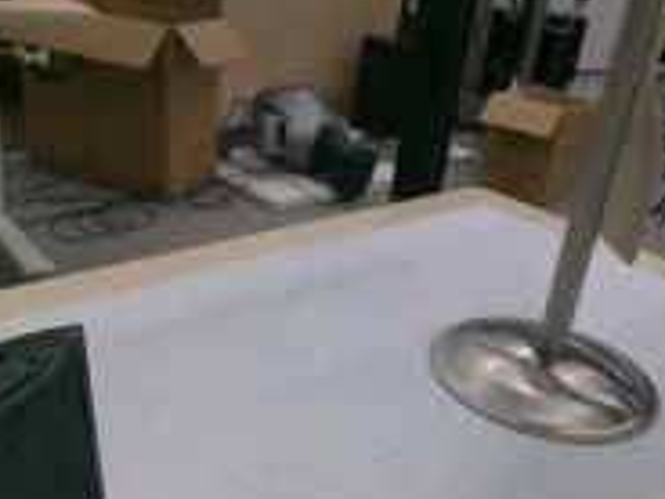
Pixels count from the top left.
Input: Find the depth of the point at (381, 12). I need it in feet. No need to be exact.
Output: 12 feet
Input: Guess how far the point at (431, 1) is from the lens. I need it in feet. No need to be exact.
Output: 6 feet
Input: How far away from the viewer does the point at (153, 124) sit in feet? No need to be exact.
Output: 8 feet
